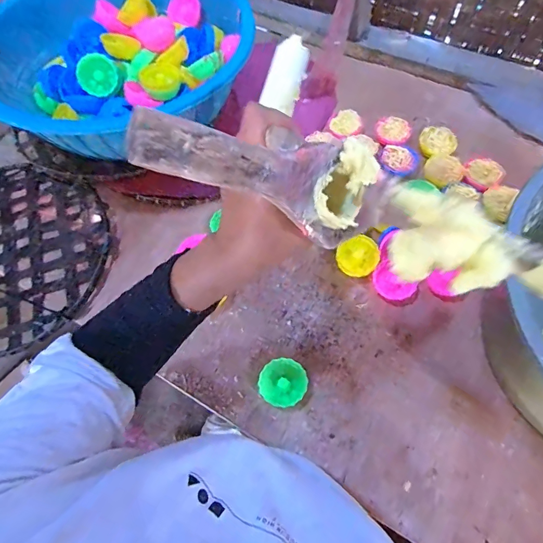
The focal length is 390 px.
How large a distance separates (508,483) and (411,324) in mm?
215

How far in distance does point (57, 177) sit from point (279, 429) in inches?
21.71

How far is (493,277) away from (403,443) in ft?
1.16

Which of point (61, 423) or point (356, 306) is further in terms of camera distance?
point (356, 306)

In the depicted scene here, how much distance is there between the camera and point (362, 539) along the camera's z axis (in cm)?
28.6

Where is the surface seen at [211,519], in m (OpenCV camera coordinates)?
(-0.040, 0.168, 0.263)

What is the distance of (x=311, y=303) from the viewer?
56.7 cm

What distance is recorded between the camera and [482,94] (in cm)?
75.0

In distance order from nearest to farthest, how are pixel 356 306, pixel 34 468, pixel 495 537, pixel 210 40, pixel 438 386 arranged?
pixel 34 468, pixel 495 537, pixel 438 386, pixel 356 306, pixel 210 40

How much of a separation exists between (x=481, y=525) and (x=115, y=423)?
16.32 inches

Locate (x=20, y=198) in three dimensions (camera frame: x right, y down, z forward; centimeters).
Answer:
(-43.3, -12.6, 66.8)

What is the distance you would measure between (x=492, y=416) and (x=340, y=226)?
391 mm

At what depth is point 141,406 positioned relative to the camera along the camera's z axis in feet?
1.36

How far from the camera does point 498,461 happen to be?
47.0 cm

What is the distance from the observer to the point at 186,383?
52.0 cm

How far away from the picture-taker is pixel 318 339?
0.54 m

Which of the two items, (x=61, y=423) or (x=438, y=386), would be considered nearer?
(x=61, y=423)

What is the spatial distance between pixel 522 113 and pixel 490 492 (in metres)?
0.64

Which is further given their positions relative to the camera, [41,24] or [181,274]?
[41,24]

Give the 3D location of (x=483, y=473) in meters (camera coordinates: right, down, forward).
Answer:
(0.254, 0.241, 0.463)

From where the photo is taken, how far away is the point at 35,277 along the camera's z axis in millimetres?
596

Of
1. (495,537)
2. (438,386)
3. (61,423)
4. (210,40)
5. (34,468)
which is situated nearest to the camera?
(34,468)

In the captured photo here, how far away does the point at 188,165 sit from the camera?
18.8 cm
